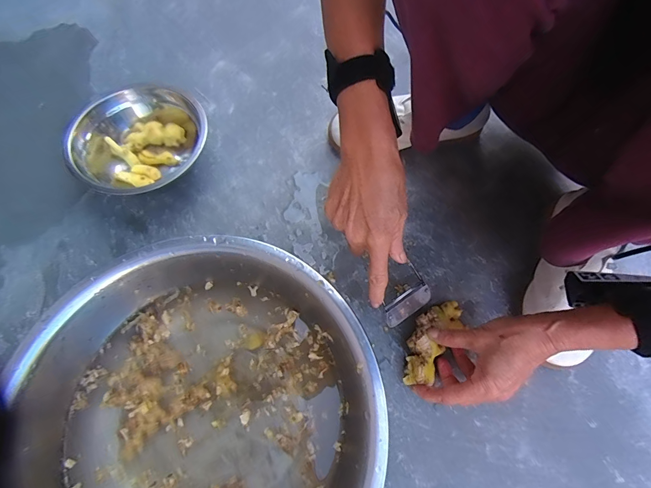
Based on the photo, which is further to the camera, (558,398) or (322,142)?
(322,142)

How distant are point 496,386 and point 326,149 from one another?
364 mm

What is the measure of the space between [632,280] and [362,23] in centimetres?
34.3

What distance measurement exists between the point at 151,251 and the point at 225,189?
0.164m

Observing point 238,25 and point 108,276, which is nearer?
point 108,276

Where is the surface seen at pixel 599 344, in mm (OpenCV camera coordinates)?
(227, 83, 282)

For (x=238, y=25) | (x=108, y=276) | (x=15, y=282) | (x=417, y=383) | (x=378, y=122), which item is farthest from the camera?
(x=238, y=25)

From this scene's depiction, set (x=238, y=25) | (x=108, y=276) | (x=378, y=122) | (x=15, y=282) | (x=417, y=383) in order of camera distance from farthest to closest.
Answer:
(x=238, y=25) → (x=15, y=282) → (x=417, y=383) → (x=108, y=276) → (x=378, y=122)

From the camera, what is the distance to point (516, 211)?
1.544 feet

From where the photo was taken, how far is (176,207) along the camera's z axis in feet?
1.500

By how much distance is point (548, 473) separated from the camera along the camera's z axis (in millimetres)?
349

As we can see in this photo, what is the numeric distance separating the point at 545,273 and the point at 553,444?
0.602 feet

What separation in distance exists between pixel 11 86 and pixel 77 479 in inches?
22.79

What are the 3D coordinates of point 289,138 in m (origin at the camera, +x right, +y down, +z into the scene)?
(-0.054, -0.157, 0.508)

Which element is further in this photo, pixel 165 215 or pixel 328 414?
pixel 165 215

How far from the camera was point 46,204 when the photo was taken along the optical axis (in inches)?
18.27

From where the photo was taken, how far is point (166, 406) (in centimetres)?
34.7

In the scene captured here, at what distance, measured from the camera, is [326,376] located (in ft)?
1.150

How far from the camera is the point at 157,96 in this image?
1.545 ft

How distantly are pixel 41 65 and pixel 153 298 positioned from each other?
0.475 meters

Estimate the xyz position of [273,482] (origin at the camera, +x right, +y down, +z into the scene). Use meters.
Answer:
(-0.051, 0.234, 0.333)

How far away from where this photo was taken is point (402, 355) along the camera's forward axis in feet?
1.296

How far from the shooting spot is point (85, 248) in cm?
43.2
